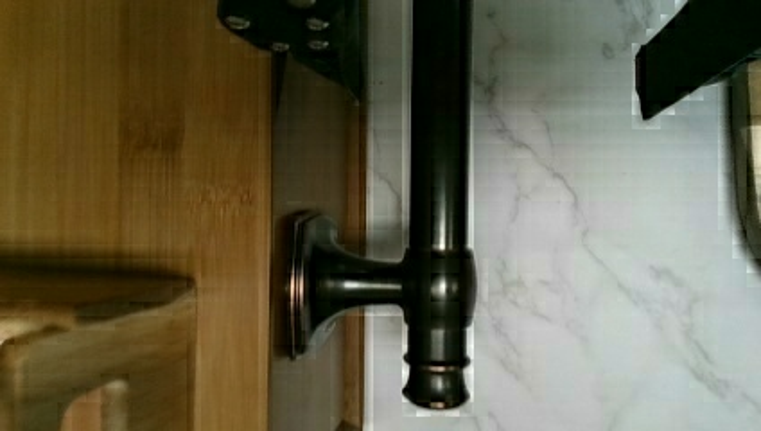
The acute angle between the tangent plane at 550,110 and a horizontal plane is 0 deg.
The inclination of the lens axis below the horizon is 78 deg.
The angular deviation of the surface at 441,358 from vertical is 81 deg.
